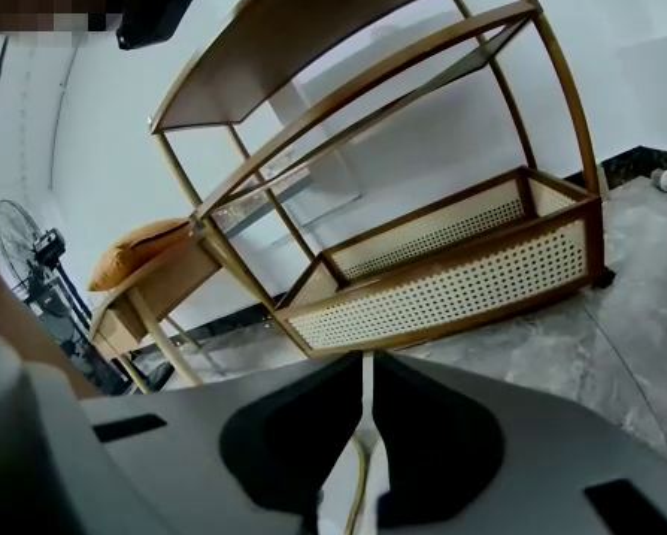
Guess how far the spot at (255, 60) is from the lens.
0.334m
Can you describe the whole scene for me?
A brown-framed shelving unit with a perforated, cream-sided bottom basket stands on a grey marbled floor against a pale wall. To the left are a small wooden table with an orange cushion-like item on top and a black fan. The gripper's black jaws and grey body fill the bottom of the view.
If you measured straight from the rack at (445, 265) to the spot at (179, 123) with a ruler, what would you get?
0.600m
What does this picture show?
It shows a tilted wide-angle view of a wood-framed shelf unit with a woven-sided bottom basket, seen past a gripper's dark jaws.
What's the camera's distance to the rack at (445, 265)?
0.306m
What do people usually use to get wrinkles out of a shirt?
A clothes iron
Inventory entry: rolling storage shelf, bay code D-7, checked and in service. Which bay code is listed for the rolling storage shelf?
The listed bay code is D-7.
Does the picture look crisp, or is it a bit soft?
It looks a bit soft, with fine details smeared and the view bent by a wide-angle lens.
